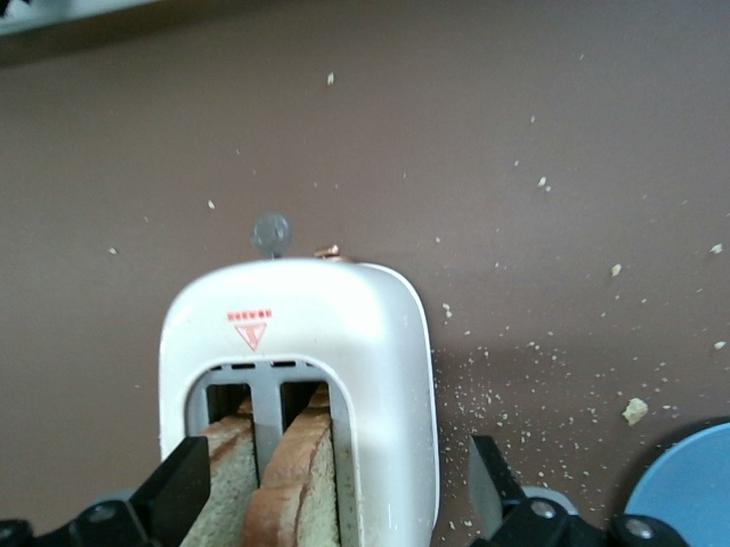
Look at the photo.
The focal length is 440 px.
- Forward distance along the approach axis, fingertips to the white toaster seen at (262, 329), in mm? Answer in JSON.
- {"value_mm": 56}
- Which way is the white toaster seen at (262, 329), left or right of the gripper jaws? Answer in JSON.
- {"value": "left"}
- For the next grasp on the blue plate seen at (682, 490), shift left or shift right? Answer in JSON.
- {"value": "right"}
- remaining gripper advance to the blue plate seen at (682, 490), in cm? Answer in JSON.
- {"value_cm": 14}
